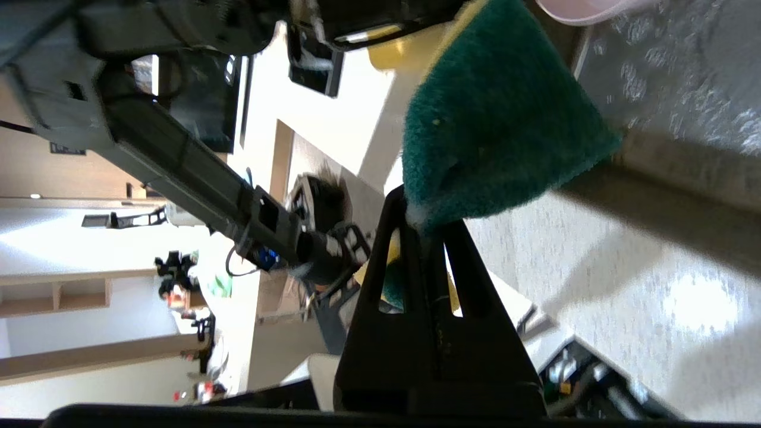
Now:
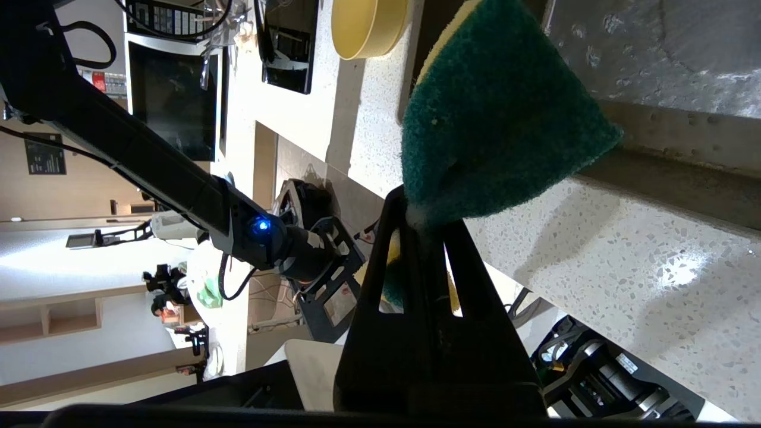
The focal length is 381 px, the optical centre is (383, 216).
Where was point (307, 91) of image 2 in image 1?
[330, 94]
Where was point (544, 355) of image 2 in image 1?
[552, 373]
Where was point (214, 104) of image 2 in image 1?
[236, 96]
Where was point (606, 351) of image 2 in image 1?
[616, 378]
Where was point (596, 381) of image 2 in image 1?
[604, 401]
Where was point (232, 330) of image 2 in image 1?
[239, 322]
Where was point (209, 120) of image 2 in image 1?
[230, 113]
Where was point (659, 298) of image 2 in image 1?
[696, 347]
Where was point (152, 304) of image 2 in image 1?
[160, 286]
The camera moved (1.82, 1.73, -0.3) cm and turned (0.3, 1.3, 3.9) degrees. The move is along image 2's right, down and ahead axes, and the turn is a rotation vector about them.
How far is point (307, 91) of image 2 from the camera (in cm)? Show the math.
Match in image 1: (330, 94)
Lens distortion: small
With the camera's turn undone = (330, 94) rotated by (-0.3, -1.3, -3.9) degrees = (313, 100)
Disparity in y = 100 - 91 = 9 px, too small to triangulate
Estimated depth ≈ 72.9 cm
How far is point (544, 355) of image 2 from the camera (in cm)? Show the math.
Match in image 1: (552, 373)
Lens distortion: small
With the camera's turn undone = (552, 373) rotated by (-0.3, -1.3, -3.9) degrees = (552, 362)
Disparity in x = 552 - 544 = 8 px, too small to triangulate
Estimated depth ≈ 101.5 cm
